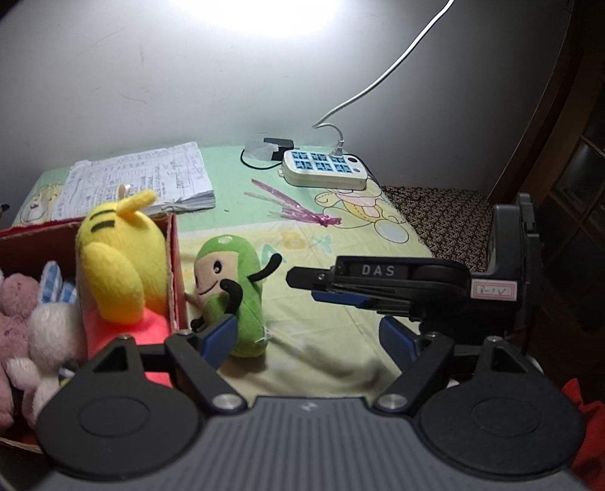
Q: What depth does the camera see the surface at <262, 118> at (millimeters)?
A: about 558 mm
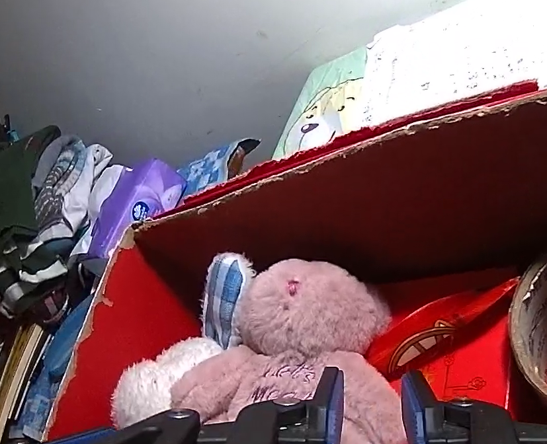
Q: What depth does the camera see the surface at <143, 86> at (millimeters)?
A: about 712 mm
